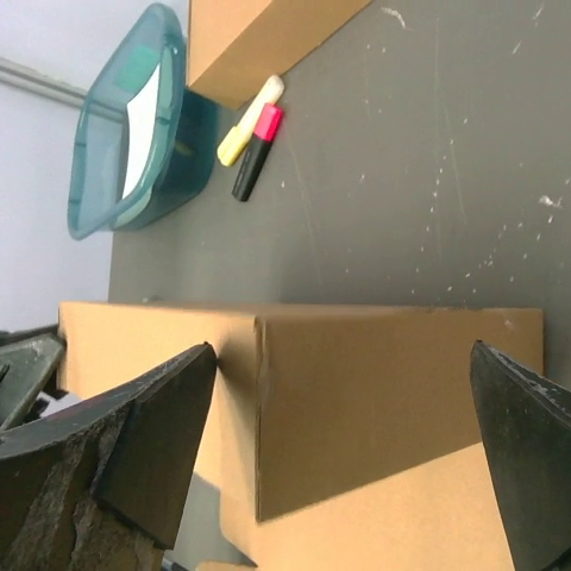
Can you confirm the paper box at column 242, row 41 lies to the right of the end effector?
No.
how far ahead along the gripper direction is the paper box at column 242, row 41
387 mm.
